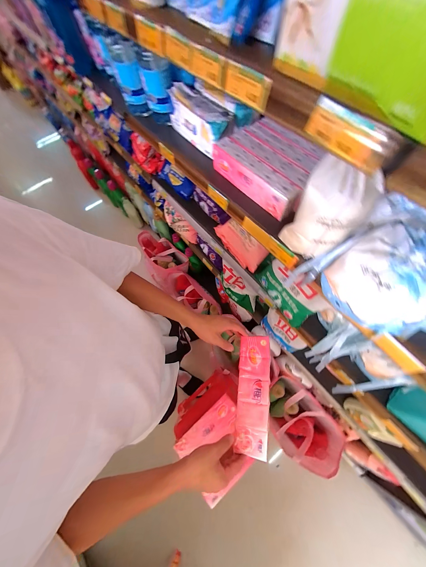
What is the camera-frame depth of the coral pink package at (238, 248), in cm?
76.5
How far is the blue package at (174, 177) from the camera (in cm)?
94.2
